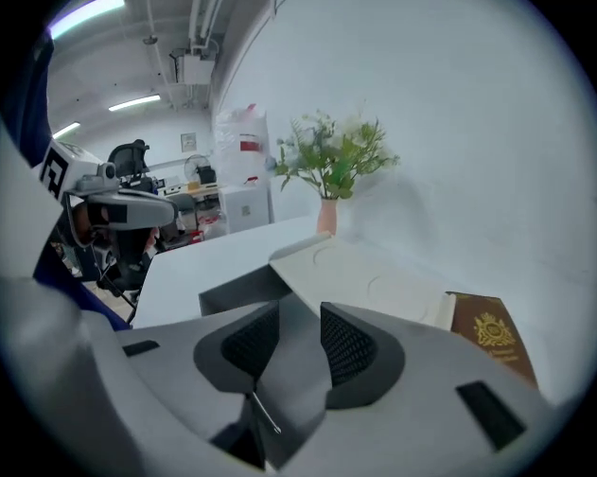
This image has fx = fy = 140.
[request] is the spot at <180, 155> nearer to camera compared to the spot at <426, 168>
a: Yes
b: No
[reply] b
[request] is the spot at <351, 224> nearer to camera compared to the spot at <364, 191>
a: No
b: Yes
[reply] a
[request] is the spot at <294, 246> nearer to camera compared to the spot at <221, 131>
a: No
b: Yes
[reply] b
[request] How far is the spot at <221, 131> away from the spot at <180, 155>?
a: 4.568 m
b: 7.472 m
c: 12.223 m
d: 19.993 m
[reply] a
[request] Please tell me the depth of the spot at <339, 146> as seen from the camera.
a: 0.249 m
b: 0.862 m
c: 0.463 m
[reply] a
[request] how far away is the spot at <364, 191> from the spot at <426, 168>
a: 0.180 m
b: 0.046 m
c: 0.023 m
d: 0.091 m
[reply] a
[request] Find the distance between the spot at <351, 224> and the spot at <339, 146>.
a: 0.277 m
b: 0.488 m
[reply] a
